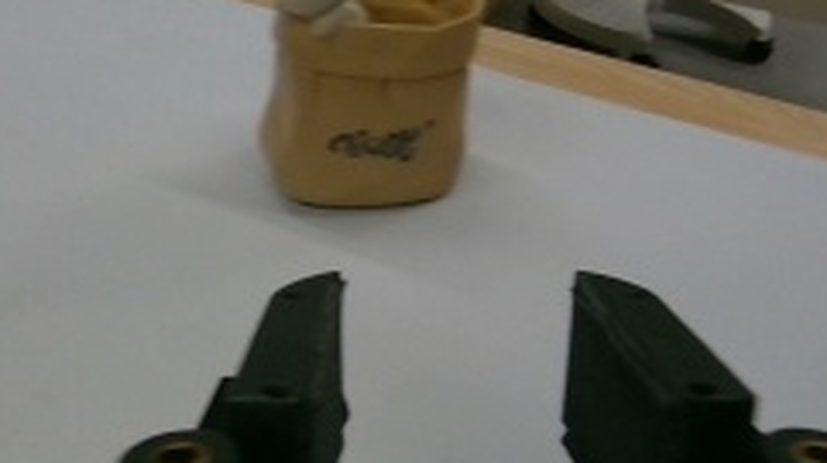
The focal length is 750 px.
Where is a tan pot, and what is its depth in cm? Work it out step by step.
Location: (365, 101)
Edge pixels: (276, 71), (463, 97)
Apparent span = √((463 - 276)² + (97 - 71)²) = 189 px
Real span ≈ 6.9 cm
Distance = focal length · real span / apparent span = 750 · 6.9 / 189 = 27.4 cm
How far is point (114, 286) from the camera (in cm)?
25.8
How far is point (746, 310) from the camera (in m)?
0.265
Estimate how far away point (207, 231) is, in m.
0.284
